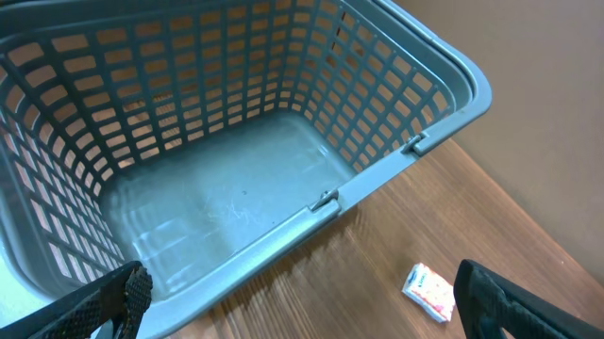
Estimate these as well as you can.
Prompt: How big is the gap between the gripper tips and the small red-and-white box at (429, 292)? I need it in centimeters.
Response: 42.0 cm

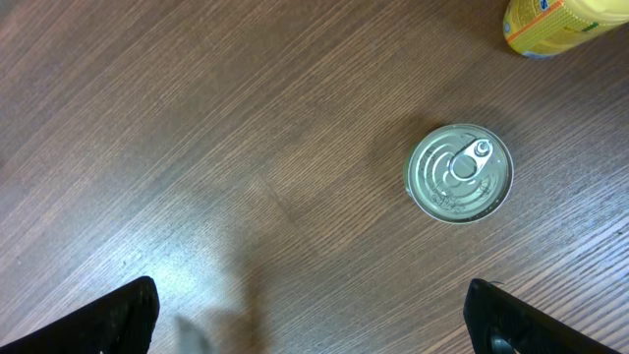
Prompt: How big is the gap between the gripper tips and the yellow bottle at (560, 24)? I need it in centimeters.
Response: 22.0 cm

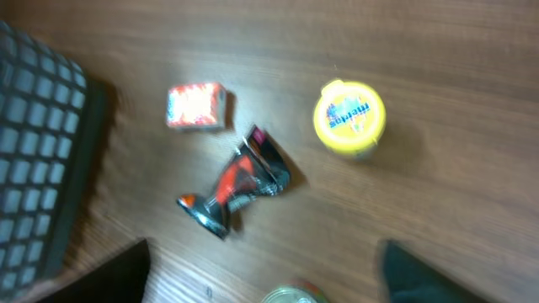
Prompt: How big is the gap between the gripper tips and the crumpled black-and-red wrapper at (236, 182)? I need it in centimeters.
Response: 21.6 cm

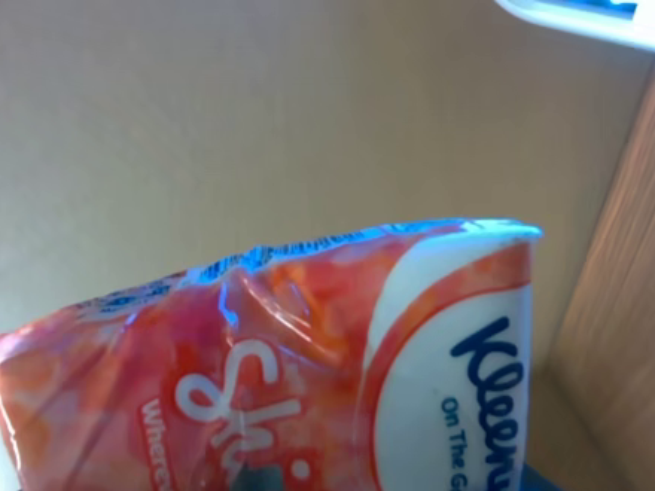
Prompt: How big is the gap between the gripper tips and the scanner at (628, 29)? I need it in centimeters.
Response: 12.2 cm

